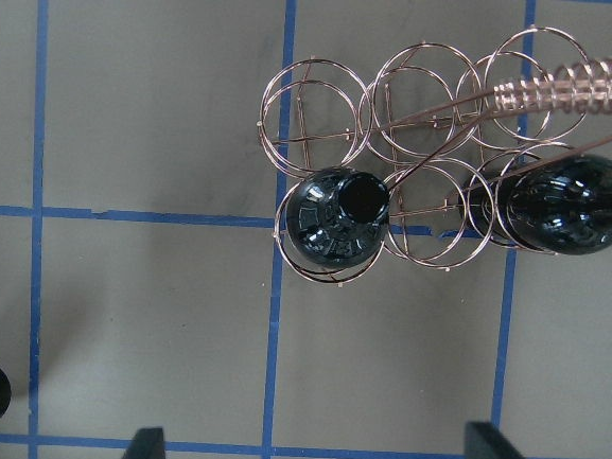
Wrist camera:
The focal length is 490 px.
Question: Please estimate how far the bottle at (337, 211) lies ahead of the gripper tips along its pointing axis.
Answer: 9.0 cm

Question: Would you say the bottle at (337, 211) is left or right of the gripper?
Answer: Right

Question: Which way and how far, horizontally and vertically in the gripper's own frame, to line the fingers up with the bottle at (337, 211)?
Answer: 1.9 cm right and 7.2 cm up

